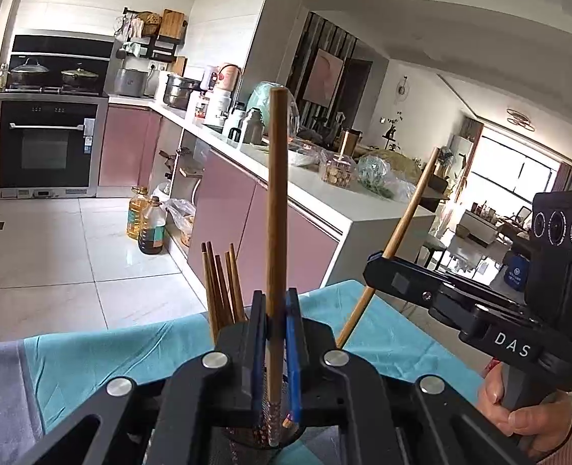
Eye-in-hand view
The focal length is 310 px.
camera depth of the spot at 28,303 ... 40.0 in.
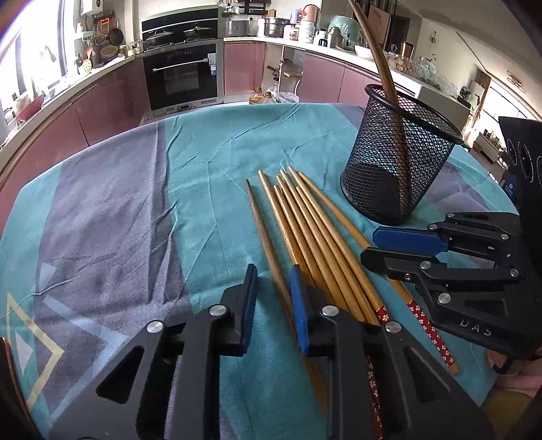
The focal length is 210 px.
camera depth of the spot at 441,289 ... 3.0 in.
